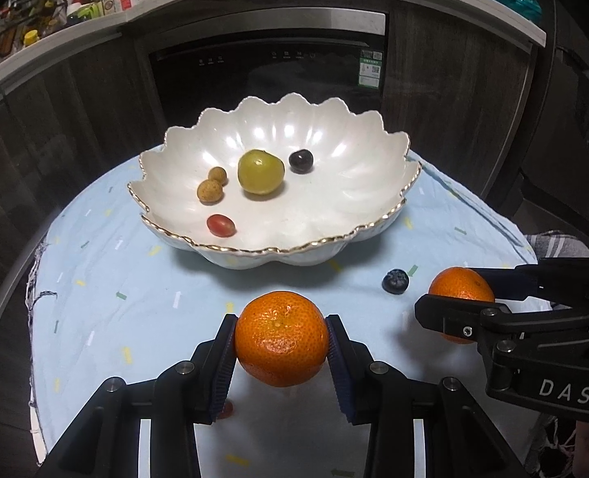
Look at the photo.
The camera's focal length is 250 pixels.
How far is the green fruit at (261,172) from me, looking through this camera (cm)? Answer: 23.6 cm.
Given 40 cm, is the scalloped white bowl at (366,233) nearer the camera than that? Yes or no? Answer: yes
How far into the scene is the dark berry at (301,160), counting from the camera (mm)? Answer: It's 277 mm away.
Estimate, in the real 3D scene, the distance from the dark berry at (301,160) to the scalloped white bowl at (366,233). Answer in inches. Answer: That's roughly 5.6 in.
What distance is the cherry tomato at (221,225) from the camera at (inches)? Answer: Its depth is about 8.6 in.
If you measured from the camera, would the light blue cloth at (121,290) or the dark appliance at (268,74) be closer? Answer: the light blue cloth
